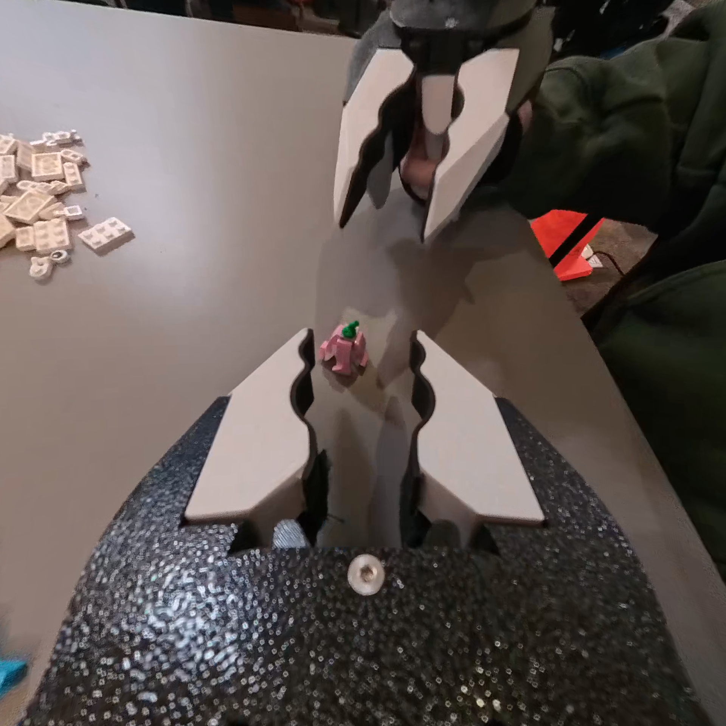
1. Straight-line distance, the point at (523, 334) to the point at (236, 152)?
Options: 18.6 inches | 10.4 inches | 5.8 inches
10.4 inches
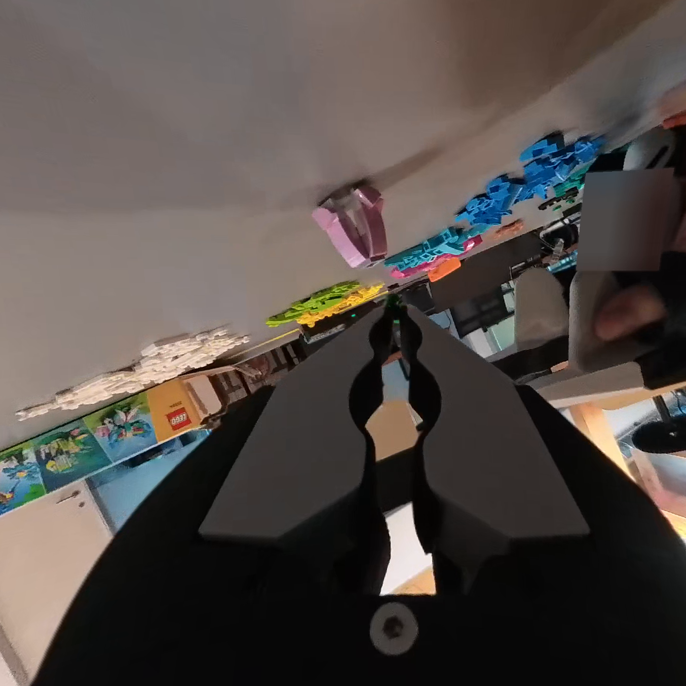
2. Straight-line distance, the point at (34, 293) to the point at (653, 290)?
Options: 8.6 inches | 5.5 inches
8.6 inches
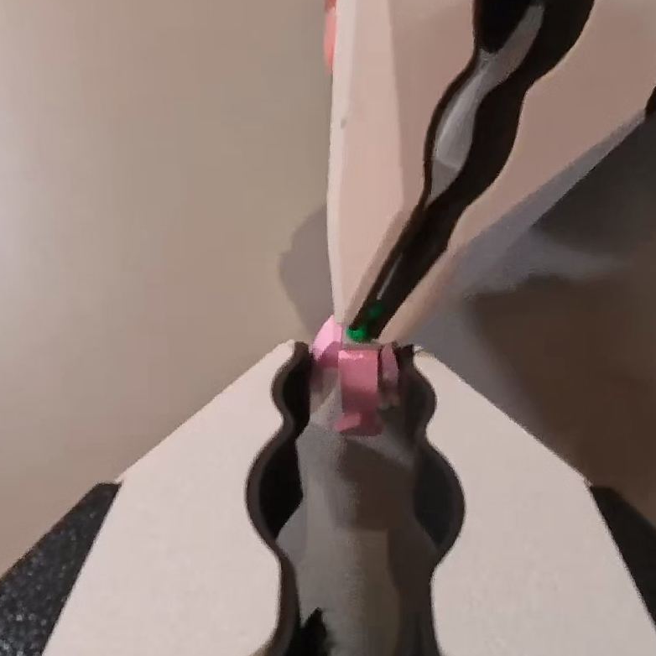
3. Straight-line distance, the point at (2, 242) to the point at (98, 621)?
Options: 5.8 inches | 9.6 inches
5.8 inches
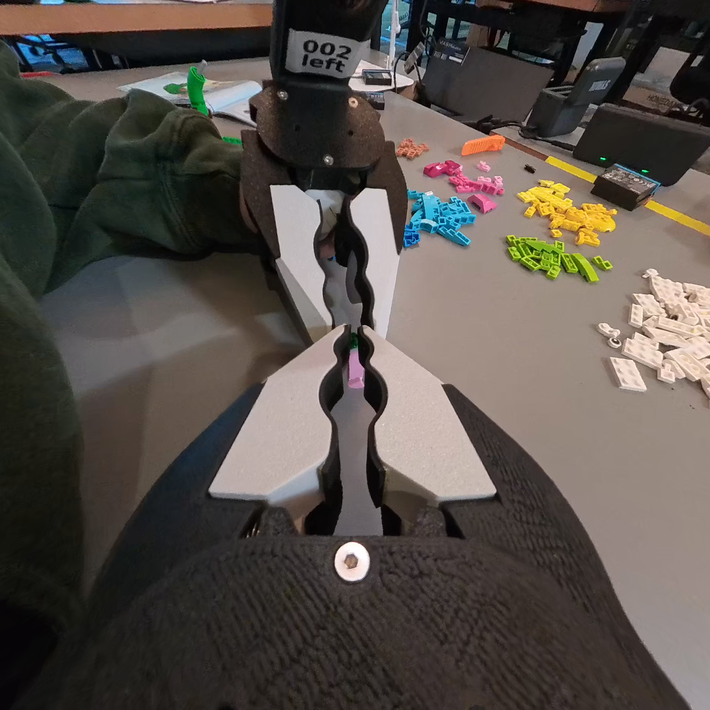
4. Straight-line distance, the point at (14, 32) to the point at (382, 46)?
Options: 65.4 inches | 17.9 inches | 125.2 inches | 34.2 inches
125.2 inches
